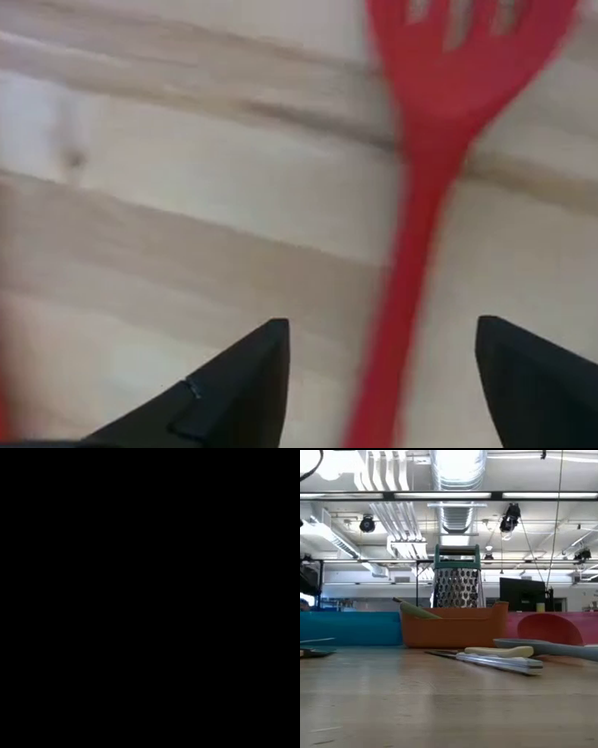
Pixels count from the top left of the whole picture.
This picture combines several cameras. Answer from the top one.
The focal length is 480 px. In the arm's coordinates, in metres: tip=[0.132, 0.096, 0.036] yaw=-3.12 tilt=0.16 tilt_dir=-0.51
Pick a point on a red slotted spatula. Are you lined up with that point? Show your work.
Red slotted spatula: pixel (431, 163)
Where the gripper would land: (401, 280)
Offset right in the image ≈ 0.008 m
Offset up in the image ≈ 0.037 m
Image right, in the arm's axes = (cos(yaw), sin(yaw)) = (cos(-3.12), sin(-3.12)) = (-1.000, -0.022)
Image up, in the arm's axes = (-sin(yaw), cos(yaw)) = (0.022, -1.000)
Move = offset right * image right + offset up * image up = 0.008 * (-1.000, -0.022) + 0.037 * (0.022, -1.000) = (-0.007, -0.037) m
New position = tip + move = (0.132, 0.096) + (-0.007, -0.037) = (0.125, 0.059) m
Distance to move = sqrt((-0.007)^2 + (-0.037)^2) = 0.038 m
Lined up (within 0.02 m)? 0.038 >= 0.02, so no
